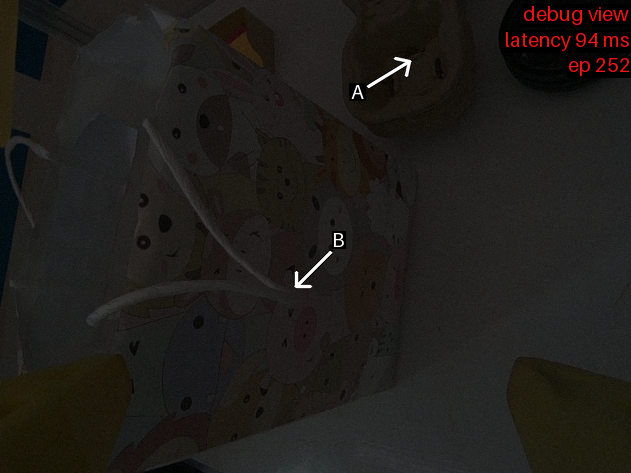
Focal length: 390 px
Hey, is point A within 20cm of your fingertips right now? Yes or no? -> no
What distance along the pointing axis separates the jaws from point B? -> about 9.8cm
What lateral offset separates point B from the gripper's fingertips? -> 1.1cm to the left
